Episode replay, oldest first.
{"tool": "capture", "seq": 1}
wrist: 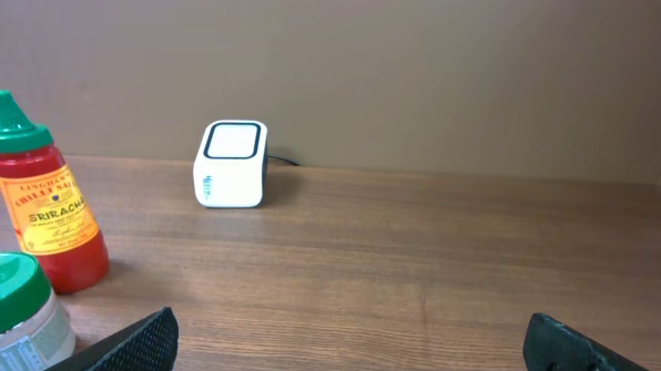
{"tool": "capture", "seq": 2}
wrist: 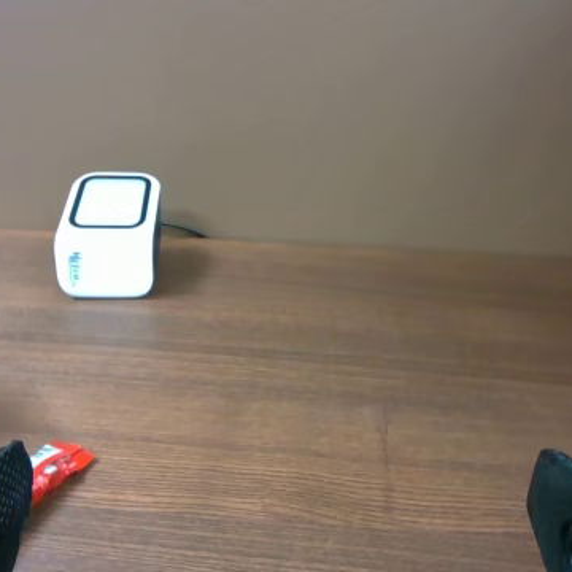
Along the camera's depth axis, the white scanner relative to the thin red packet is farther.
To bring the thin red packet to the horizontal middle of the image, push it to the right.
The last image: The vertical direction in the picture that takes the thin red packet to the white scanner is up.
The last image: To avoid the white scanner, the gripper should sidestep right.
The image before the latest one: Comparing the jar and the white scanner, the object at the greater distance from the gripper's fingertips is the white scanner.
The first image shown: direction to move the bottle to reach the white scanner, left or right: right
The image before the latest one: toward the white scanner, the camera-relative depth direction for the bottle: farther
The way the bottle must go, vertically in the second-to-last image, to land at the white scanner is up.
